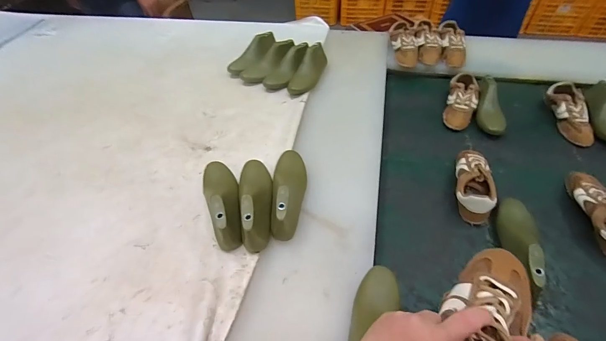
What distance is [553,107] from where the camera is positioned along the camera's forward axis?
91.7 cm

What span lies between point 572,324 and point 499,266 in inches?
14.74

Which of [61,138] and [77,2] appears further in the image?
[77,2]

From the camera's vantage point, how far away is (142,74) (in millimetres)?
1118

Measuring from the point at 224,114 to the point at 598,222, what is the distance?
3.089 ft

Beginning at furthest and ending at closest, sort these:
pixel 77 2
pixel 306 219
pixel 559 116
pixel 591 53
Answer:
pixel 77 2, pixel 591 53, pixel 559 116, pixel 306 219

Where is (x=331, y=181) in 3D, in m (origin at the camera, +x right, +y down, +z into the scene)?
(0.066, 0.026, 0.707)

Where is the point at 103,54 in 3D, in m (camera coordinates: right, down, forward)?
(-0.826, -0.481, 1.269)

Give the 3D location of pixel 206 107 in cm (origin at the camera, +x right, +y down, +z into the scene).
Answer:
(-29.9, -19.6, 95.3)

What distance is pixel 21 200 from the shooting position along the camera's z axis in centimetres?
76.1

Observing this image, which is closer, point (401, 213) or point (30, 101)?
point (401, 213)

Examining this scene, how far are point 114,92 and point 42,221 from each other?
51.6 centimetres

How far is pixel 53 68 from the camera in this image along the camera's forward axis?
4.000 ft

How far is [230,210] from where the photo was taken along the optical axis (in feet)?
2.131

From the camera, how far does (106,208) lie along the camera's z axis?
0.734 m

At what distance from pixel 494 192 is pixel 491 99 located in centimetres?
36.2

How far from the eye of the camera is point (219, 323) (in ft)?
1.741

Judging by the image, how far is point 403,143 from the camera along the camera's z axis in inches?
34.05

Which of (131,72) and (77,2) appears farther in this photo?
(77,2)

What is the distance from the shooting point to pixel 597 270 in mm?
603

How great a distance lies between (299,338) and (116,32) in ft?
4.764

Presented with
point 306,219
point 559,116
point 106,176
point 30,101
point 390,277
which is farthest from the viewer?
point 30,101

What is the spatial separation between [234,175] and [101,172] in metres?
0.378
